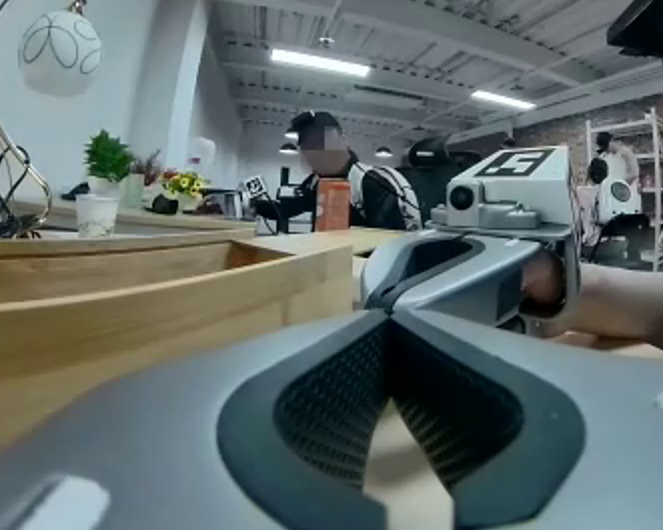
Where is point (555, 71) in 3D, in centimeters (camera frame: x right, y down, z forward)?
(317.5, -256.4, 294.7)

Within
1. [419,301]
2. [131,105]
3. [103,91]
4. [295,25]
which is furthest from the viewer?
[295,25]

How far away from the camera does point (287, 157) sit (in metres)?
5.125

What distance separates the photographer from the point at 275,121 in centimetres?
491.1

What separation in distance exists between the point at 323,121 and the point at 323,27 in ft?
10.873

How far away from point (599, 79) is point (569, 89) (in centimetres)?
55.2

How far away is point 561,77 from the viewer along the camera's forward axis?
9.806ft

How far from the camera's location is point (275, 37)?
3.591 metres

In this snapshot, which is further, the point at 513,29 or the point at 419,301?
the point at 513,29

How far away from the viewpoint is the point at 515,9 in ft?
7.260

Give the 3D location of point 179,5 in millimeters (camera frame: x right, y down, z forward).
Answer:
(-1443, -2094, 1895)

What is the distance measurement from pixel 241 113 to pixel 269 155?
0.943 metres

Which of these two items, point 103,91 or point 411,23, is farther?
point 411,23

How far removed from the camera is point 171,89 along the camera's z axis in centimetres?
208.4

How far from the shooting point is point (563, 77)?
2985 millimetres

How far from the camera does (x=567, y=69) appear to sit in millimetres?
2961

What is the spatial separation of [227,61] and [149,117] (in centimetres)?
261.6
